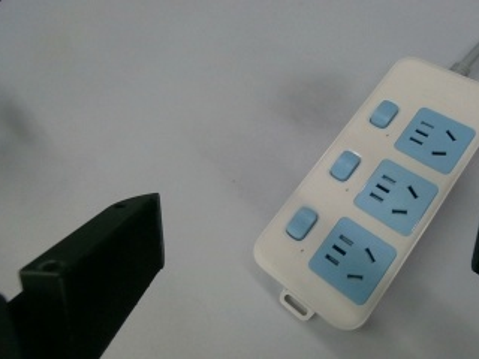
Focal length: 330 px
Suppose two copies of the power strip slid sideways at the same speed in opposite directions. Which way, left or right, is the one that exits the photo first going?
right
If I flick the power strip sideways toward whichever left-or-right border of the image is farthest, does it go right or left?
left
